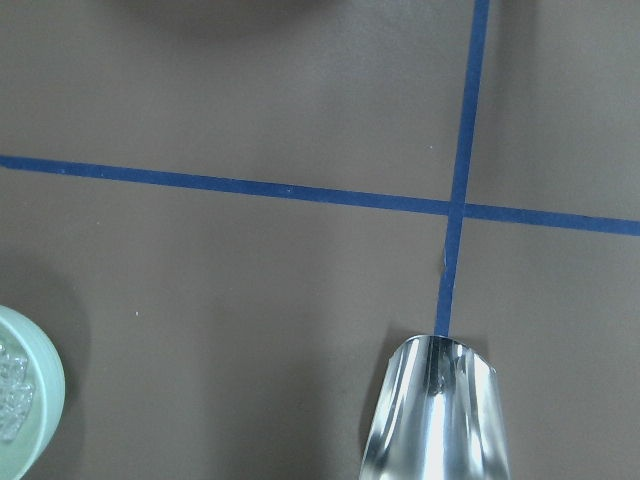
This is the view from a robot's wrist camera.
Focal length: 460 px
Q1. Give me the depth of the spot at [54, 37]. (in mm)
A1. 344 millimetres

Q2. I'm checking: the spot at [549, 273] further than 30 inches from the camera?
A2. Nope

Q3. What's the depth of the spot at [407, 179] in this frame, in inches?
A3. 12.8 inches

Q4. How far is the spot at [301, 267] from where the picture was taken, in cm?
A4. 33.2 centimetres

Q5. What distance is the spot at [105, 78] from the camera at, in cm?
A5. 34.1 centimetres

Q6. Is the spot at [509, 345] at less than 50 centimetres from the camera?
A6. Yep

